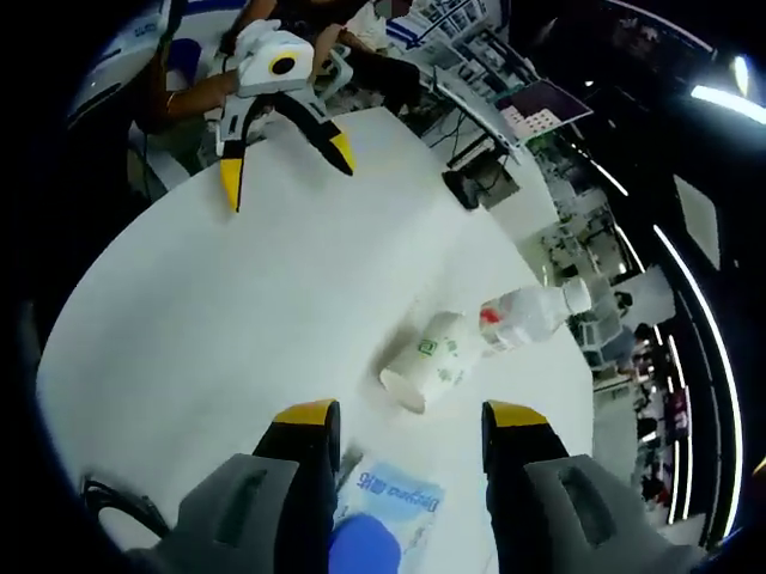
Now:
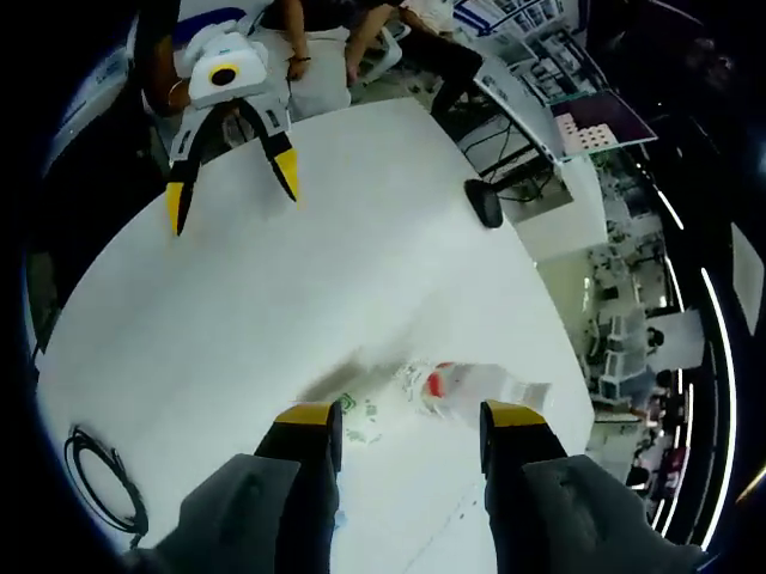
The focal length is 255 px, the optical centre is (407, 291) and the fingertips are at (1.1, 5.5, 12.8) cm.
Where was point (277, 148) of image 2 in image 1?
[326, 134]
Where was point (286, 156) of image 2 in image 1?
[338, 139]
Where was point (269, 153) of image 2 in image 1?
[316, 139]
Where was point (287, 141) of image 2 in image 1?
[335, 128]
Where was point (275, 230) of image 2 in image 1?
[310, 214]
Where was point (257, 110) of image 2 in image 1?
[301, 102]
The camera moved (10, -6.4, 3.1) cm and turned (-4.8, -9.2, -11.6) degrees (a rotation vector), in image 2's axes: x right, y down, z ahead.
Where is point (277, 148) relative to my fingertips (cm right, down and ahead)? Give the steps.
Match in image 1: (326, 134)
Lens distortion: too large to triangulate
Depth by eye ≈ 17.6 cm
Right of the camera ≈ -11.5 cm
Down from the camera ≈ -12.6 cm
From the fingertips = (right, down, depth) - fingertips = (-11.5, -12.6, 17.6) - (1.1, 5.5, 12.8) = (-12.6, -18.1, 4.8) cm
Would closing now pinch that exact spot? no
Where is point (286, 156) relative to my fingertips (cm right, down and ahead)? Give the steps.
Match in image 1: (338, 139)
Lens distortion: too large to triangulate
Depth by eye ≈ 18.1 cm
Right of the camera ≈ -10.6 cm
Down from the camera ≈ -11.9 cm
From the fingertips = (right, down, depth) - fingertips = (-10.6, -11.9, 18.1) - (1.1, 5.5, 12.8) = (-11.7, -17.4, 5.3) cm
Would closing now pinch that exact spot? no
